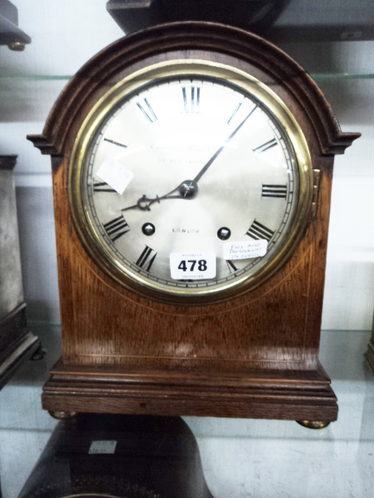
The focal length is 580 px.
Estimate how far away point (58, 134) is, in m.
0.443
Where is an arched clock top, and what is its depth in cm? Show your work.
Position in the image: (186, 43)
Endpoints: (72, 78), (315, 82)
Apparent size = sqrt((315 - 72)^2 + (82 - 78)^2) = 243 px
Actual size ≈ 18.1 cm
Depth = focal length * actual size / apparent size = 580 * 18.1 / 243 = 43.2 cm
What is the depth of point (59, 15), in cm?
58.5
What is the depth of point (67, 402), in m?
0.471
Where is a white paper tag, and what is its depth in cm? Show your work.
Position in the image: (192, 265)
Endpoints: (170, 266), (215, 264)
Apparent size = sqrt((215 - 170)^2 + (266 - 264)^2) = 45 px
Actual size ≈ 3.6 cm
Depth = focal length * actual size / apparent size = 580 * 3.6 / 45 = 46.4 cm
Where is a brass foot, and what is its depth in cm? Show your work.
Position in the image: (313, 424)
Endpoints: (296, 421), (329, 424)
Apparent size = sqrt((329 - 296)^2 + (424 - 421)^2) = 33 px
Actual size ≈ 2.6 cm
Depth = focal length * actual size / apparent size = 580 * 2.6 / 33 = 45.7 cm
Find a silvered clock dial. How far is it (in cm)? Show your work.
Position in the image: (189, 182)
Endpoints: (91, 112), (290, 250)
Apparent size = sqrt((290 - 91)^2 + (250 - 112)^2) = 242 px
Actual size ≈ 18.4 cm
Depth = focal length * actual size / apparent size = 580 * 18.4 / 242 = 44.1 cm
